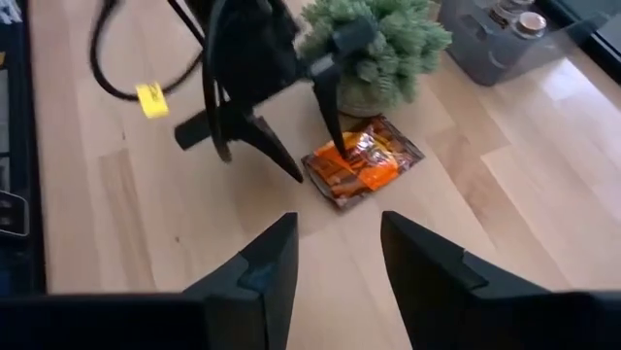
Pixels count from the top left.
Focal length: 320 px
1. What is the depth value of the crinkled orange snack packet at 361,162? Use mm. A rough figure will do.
343
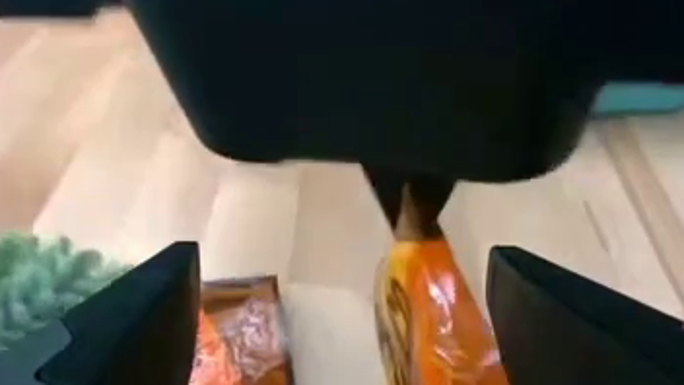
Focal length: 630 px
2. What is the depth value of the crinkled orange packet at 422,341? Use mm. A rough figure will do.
144
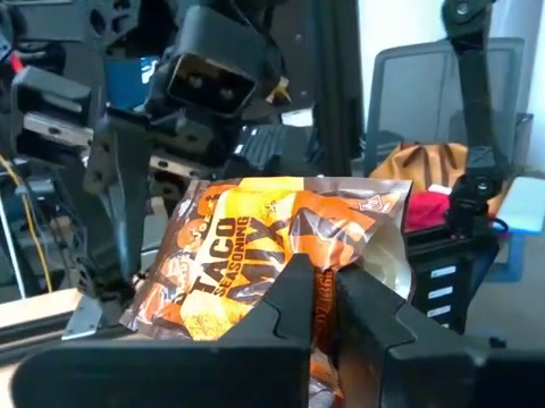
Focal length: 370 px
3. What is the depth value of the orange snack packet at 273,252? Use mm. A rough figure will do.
114
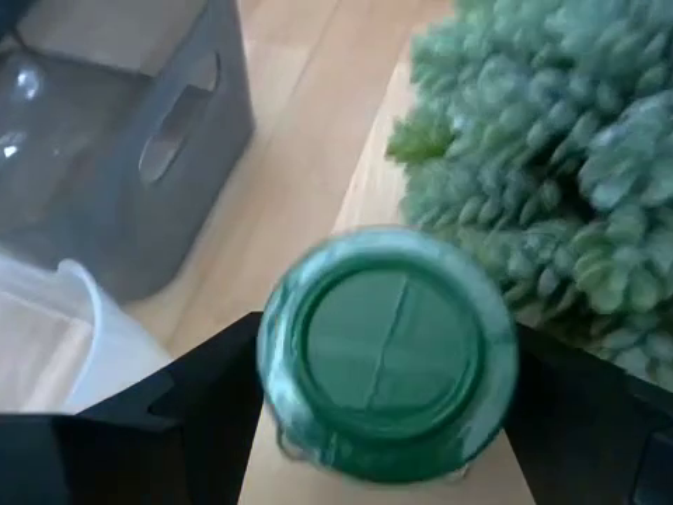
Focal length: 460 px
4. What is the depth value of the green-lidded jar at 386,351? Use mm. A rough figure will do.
75
